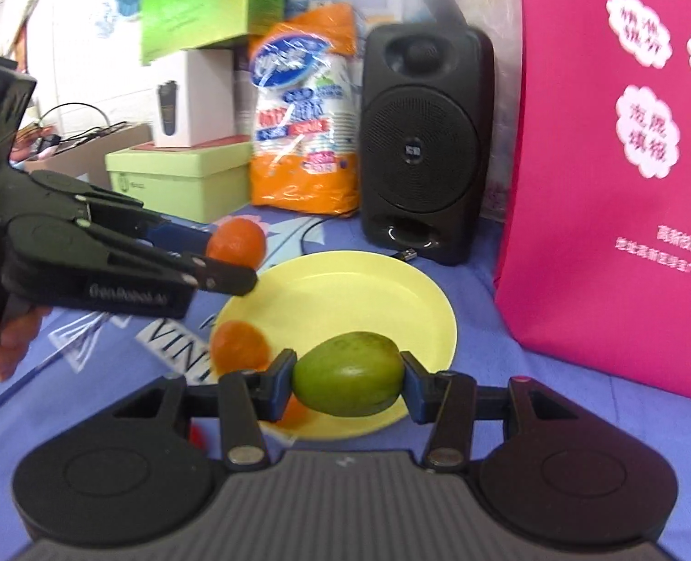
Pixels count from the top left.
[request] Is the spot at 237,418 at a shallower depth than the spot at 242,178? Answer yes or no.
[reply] yes
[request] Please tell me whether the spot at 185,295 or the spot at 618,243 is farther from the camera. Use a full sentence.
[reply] Checking the spot at 185,295 against the spot at 618,243, the farther from the camera turns out to be the spot at 618,243.
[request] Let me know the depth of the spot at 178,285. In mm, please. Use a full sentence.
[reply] The distance between the lens and the spot at 178,285 is 127 mm.
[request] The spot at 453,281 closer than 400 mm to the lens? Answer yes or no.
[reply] yes
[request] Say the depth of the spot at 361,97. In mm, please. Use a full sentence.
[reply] In this image, the depth of the spot at 361,97 is roughly 292 mm.
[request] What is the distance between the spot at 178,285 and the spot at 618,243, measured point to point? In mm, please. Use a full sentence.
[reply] The spot at 178,285 and the spot at 618,243 sit about 275 mm from each other.
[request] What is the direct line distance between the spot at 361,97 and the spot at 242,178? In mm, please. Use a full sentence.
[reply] The estimated distance from the spot at 242,178 to the spot at 361,97 is 218 mm.
